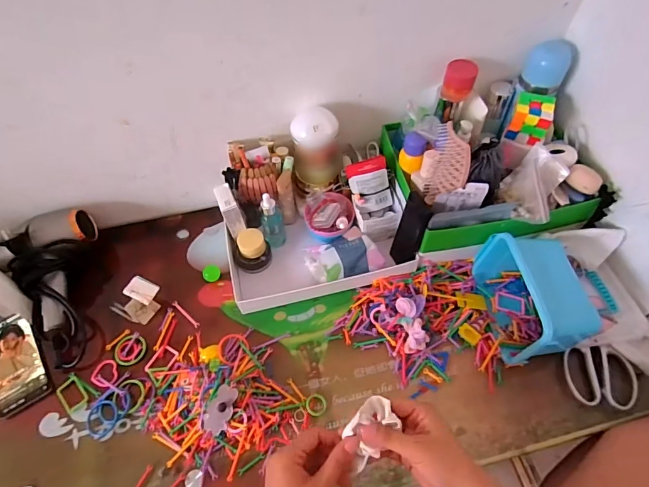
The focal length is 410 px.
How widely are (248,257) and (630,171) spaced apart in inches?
22.98

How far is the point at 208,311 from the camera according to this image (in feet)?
2.178

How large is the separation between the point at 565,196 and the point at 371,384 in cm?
40.7

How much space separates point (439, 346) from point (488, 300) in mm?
110

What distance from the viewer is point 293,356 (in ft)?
2.044

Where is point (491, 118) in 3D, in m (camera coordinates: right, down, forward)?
(0.292, -0.219, 0.714)

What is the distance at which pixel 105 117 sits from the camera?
0.606m

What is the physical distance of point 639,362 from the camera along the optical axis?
56.8 cm

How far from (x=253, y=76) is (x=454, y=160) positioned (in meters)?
0.312

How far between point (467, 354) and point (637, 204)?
32.2cm

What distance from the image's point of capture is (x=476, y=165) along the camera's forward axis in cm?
62.6

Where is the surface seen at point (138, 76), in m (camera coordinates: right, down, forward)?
(-0.252, -0.226, 0.552)

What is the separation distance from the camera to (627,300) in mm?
623

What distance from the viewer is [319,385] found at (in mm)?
599

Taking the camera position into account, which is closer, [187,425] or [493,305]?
[187,425]

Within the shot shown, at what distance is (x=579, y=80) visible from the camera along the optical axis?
626 millimetres

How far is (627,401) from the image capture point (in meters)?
0.546

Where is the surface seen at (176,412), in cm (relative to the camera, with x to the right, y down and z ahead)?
(-20.8, 23.7, 57.3)

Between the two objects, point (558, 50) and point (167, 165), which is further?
point (167, 165)

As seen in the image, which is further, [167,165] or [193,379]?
[167,165]

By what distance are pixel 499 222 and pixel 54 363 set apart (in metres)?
0.701
